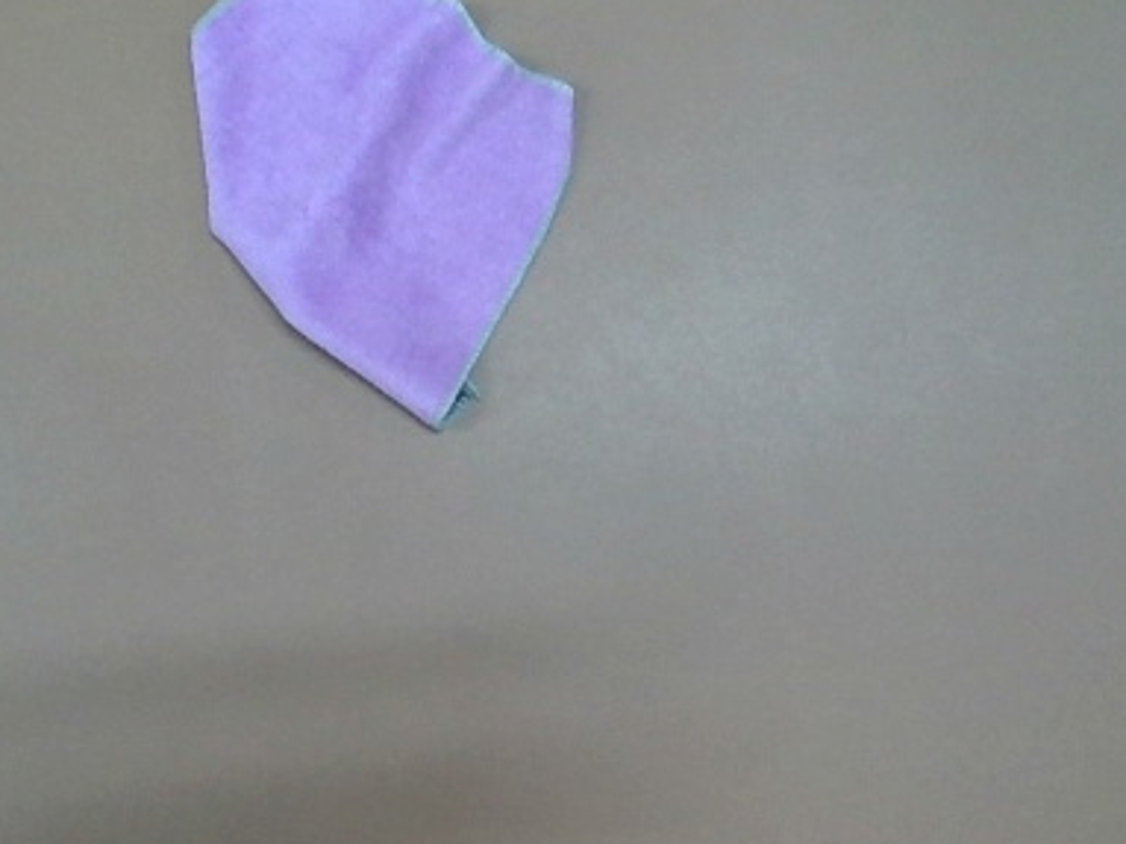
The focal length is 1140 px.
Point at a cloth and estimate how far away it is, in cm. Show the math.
Pixel: (383, 154)
Edge pixels: (200, 21), (521, 279)
Size in pixels = √((521 - 200)² + (279 - 21)²) = 412 px
Physical size ≈ 21.9 cm
Distance = focal length × physical size / size in pixels = 1140 × 21.9 / 412 = 60.6 cm
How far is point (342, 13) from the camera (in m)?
0.60
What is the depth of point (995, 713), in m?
0.64
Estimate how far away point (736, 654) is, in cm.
63.0
